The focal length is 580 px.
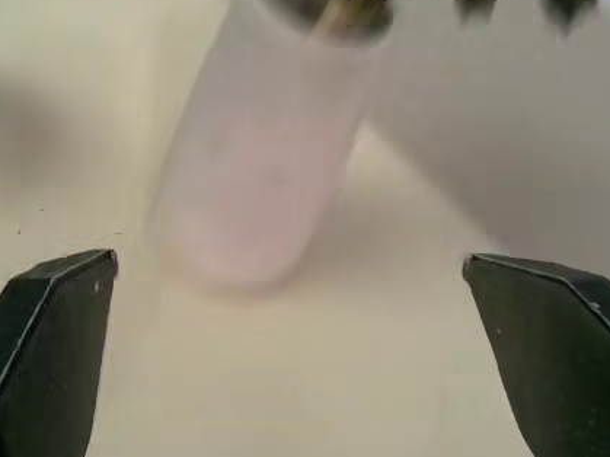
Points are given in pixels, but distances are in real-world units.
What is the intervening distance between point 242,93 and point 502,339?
13.3 centimetres

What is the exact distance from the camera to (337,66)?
190 mm

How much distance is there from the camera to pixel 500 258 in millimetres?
98

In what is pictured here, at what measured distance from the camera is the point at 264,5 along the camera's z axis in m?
0.193

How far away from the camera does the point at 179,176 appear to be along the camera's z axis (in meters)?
0.240

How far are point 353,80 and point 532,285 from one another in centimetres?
12.8

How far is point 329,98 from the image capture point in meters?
0.200

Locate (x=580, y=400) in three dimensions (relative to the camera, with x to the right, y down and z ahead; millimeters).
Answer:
(35, 22, 77)

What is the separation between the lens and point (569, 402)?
79mm

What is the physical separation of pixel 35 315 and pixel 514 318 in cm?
6.9

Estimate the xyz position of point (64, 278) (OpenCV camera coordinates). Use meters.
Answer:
(-0.033, 0.007, 0.075)

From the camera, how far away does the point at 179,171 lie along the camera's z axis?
9.41 inches

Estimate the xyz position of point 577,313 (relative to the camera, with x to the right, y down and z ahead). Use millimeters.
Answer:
(34, 11, 76)

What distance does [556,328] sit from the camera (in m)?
0.081

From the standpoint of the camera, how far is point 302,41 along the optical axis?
0.591 feet
